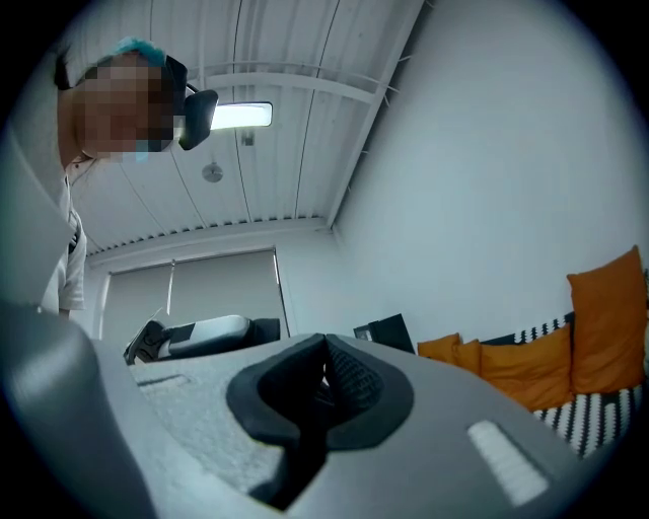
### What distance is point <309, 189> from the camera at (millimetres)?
2258

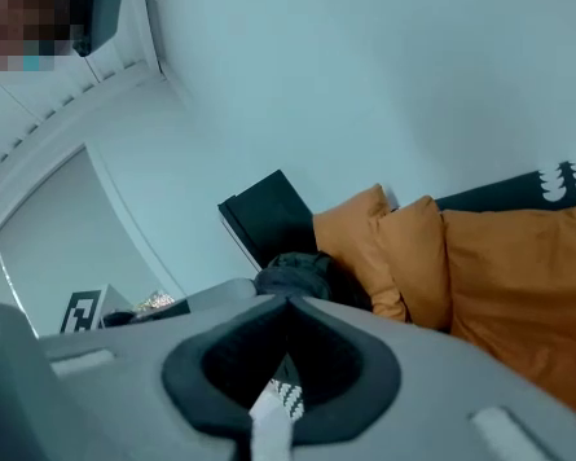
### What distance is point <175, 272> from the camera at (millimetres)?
1562

